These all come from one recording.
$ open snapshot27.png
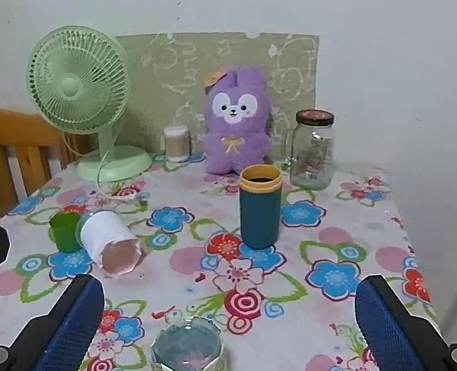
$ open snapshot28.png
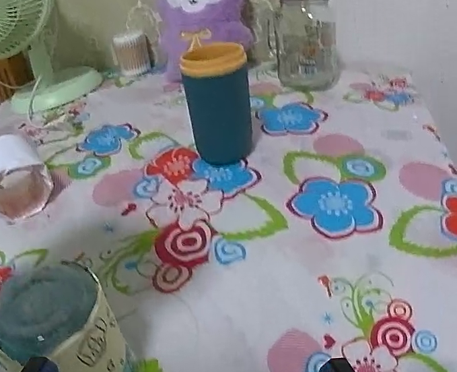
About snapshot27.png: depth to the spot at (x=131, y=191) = 70.4 cm.
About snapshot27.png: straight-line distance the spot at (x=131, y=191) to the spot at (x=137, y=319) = 34.3 cm.
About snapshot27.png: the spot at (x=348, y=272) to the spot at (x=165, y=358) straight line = 28.8 cm.
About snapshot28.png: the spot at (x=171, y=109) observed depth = 54.1 cm.
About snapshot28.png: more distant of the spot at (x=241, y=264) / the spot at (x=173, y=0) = The spot at (x=173, y=0).
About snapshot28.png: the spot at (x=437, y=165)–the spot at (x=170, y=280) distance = 28.6 cm.
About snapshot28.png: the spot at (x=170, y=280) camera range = 28.1 cm.
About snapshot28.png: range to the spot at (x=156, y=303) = 26.4 cm.
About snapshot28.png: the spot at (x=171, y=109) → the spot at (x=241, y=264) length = 31.0 cm.
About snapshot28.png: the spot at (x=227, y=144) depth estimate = 39.4 cm.
